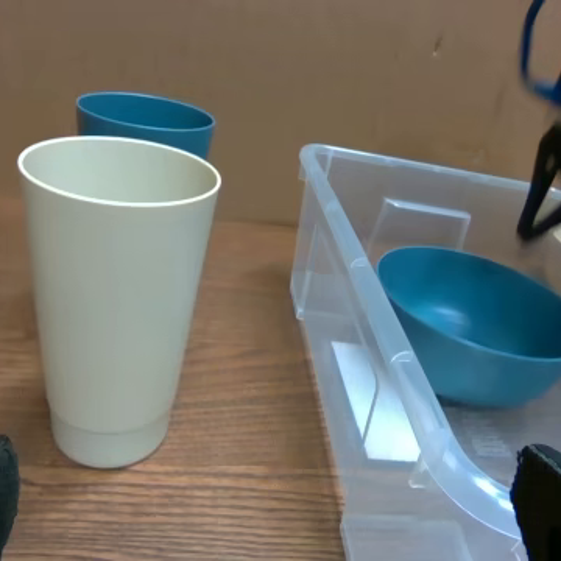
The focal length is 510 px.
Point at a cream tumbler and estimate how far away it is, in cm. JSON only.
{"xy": [103, 379], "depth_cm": 24.6}
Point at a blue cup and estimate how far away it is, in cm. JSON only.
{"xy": [103, 119], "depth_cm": 29.9}
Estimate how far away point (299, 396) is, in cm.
37.1
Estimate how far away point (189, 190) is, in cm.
25.9
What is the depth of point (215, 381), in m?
0.367
